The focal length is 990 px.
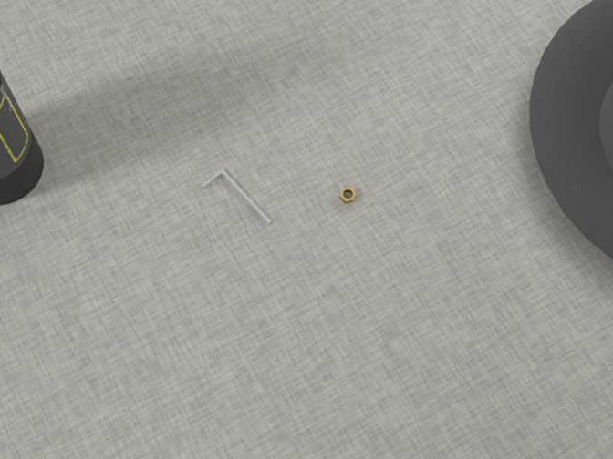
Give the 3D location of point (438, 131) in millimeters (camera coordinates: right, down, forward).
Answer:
(93, -69, 700)

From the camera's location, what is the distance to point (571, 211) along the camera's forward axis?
0.666 m

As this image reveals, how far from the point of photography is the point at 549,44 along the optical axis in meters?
0.709

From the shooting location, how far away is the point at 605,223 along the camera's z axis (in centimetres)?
66.6

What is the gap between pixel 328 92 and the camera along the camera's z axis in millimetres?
708

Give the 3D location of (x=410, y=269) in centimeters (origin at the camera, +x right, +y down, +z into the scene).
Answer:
(7.0, 2.7, 66.4)

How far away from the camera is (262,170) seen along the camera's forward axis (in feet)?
2.249

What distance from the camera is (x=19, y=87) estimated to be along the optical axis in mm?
701

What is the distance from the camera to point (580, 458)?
2.051 ft

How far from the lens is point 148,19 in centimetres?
72.4

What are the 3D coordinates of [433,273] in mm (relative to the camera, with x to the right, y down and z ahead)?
(85, 30, 664)

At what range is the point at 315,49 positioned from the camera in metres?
0.719
